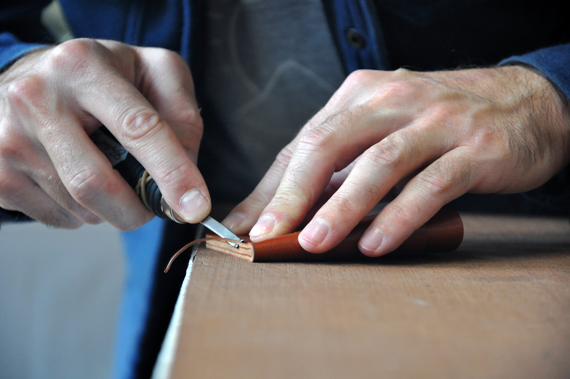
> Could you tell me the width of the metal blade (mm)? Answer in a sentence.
The metal blade measures 6 mm across.
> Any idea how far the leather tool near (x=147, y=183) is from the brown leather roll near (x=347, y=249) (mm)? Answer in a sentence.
Going straight from the leather tool near (x=147, y=183) to the brown leather roll near (x=347, y=249) covers 125 mm.
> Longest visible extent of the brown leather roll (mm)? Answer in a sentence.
In the real world, the longest dimension of the brown leather roll is about 135 mm.
